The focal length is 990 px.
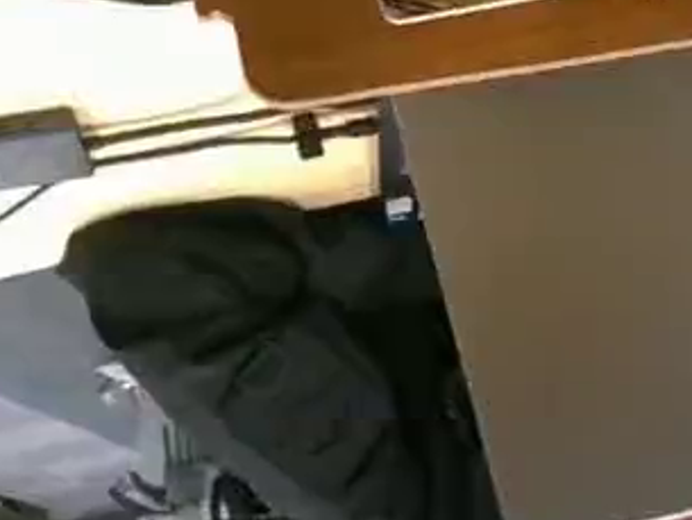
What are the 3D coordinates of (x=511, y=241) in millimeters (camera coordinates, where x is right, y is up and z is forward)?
(71, 7, 412)

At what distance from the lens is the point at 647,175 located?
16.73 inches

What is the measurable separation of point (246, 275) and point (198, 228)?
0.135 feet

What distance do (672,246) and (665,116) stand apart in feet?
0.227

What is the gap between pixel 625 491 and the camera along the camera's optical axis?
35.0 centimetres

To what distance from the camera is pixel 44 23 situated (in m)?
0.427

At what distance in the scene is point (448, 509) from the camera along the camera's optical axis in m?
0.687

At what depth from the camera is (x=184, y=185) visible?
0.607m

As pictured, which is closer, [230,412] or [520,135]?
[520,135]

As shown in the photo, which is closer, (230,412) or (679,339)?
(679,339)

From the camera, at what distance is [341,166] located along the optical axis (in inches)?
24.57

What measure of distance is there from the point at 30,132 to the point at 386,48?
0.974ft

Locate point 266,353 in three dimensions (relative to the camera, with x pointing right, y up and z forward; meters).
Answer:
(-0.048, -0.059, 0.618)

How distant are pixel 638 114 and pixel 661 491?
17.9 centimetres

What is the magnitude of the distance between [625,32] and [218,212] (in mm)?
423

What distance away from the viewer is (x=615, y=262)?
403 mm

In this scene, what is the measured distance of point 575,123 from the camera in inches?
17.41

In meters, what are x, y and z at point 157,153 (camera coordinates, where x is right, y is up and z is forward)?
(-0.101, 0.057, 0.556)

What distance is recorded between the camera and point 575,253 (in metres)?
0.407

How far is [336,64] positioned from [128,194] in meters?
0.387
